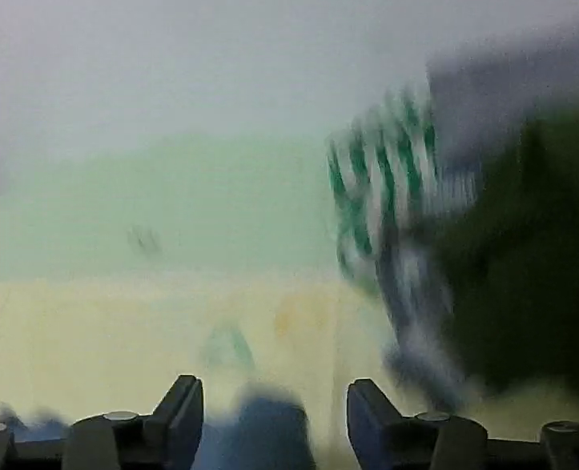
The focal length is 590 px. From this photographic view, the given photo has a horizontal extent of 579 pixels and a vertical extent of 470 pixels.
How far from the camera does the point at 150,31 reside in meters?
0.56

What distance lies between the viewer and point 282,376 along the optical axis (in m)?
0.31

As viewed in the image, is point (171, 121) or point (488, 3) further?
point (171, 121)

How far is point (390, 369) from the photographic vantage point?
0.30 m

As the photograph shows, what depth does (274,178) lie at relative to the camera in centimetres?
53.0

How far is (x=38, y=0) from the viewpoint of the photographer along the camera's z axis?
1.815 ft

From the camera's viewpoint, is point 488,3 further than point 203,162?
No

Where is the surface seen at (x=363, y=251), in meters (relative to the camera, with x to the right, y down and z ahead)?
(0.046, 0.010, 0.369)

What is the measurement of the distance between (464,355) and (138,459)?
214 millimetres

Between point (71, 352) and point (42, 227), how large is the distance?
0.21 meters

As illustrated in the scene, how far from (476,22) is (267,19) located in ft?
0.63

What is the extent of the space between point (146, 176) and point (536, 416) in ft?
1.46

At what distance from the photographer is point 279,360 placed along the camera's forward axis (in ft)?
1.07

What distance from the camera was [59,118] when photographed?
24.42 inches

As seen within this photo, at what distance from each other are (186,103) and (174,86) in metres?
0.02

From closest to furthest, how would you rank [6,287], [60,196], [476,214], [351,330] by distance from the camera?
[476,214]
[351,330]
[6,287]
[60,196]

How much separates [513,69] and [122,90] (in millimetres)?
393

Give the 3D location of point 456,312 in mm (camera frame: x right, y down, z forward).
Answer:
(82, 38, 287)

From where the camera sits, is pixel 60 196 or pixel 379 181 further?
pixel 60 196

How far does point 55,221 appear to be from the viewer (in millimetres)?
535

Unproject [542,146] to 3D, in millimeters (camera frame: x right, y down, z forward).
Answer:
(119, -42, 263)

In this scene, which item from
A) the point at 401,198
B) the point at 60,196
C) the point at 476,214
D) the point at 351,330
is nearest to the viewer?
the point at 476,214

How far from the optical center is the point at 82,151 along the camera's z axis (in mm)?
636
